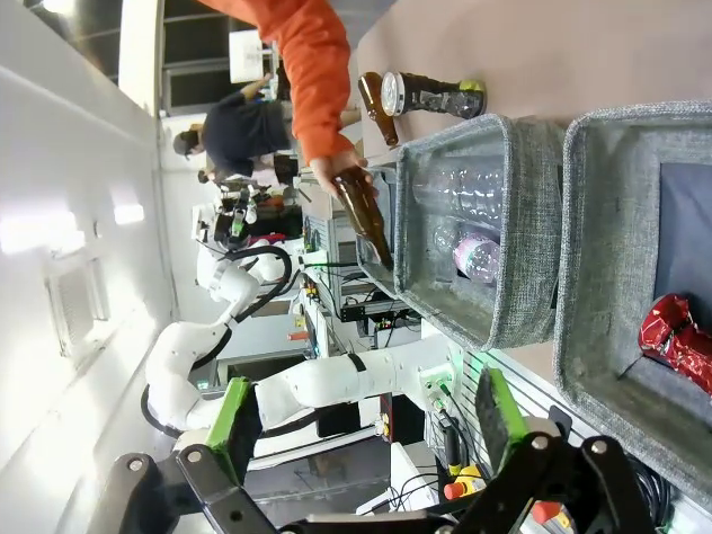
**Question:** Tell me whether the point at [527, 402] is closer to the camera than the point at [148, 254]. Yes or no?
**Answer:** Yes.

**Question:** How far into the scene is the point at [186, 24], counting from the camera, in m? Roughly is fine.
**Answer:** Its depth is about 4.8 metres.

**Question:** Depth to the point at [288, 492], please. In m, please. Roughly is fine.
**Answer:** I'd estimate 3.6 metres.

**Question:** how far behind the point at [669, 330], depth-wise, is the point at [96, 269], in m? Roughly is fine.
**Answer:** The point at [96, 269] sits 2.7 metres further back.

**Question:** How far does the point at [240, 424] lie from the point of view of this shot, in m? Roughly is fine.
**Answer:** About 0.1 metres from the camera.

